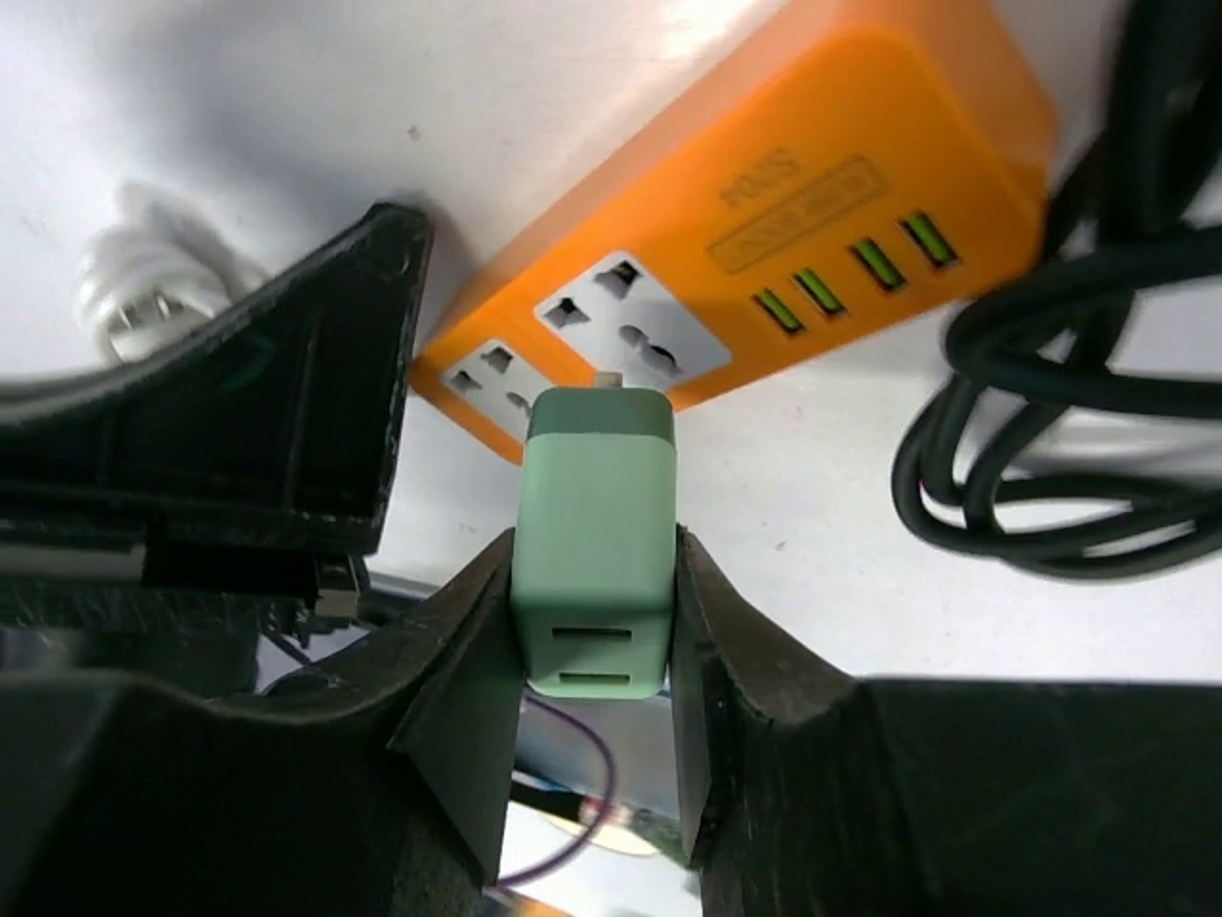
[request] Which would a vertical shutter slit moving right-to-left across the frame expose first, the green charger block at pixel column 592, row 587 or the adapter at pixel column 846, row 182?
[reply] the adapter
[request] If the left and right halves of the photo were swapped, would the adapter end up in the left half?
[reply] yes
